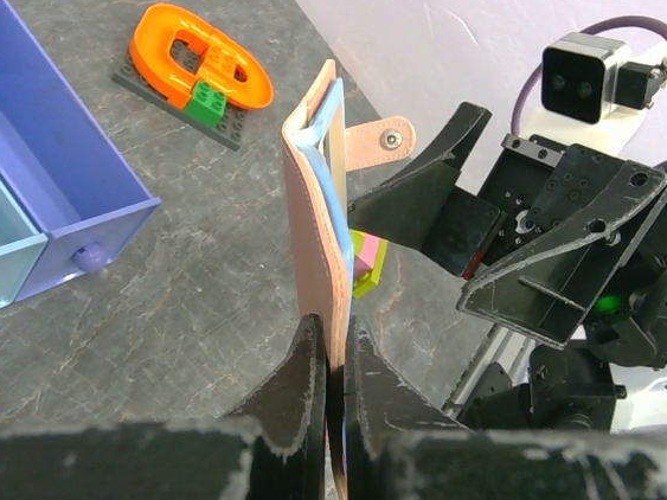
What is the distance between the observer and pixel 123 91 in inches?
17.89

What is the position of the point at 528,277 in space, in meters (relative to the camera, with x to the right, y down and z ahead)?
(0.093, 0.013, 0.240)

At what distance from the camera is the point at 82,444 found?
33 millimetres

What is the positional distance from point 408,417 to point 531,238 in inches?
9.97

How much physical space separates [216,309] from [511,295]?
0.783 feet

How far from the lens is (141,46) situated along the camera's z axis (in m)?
0.46

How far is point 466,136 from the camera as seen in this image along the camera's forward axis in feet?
1.04

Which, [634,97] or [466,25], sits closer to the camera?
[634,97]

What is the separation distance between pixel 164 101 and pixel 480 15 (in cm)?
46.3

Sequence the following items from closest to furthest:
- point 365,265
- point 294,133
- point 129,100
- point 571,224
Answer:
point 294,133 < point 571,224 < point 129,100 < point 365,265

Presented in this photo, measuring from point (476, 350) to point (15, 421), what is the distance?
488 mm

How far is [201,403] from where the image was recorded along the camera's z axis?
35.2 centimetres

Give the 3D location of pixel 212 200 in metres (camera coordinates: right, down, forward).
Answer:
(-0.107, -0.043, 0.458)

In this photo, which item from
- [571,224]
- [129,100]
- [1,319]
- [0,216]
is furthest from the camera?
[129,100]

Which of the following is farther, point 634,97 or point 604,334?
point 604,334

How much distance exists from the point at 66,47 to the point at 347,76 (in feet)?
1.41

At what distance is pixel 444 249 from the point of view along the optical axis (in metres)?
0.33

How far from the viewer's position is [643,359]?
36.3 cm

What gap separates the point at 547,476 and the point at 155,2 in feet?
2.05

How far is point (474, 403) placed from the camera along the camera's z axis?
1.760 feet

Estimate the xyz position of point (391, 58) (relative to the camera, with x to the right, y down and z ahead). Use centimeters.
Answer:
(9.0, -29.3, 79.0)

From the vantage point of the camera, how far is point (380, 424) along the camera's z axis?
7.4cm

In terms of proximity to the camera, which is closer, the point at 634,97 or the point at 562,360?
the point at 634,97
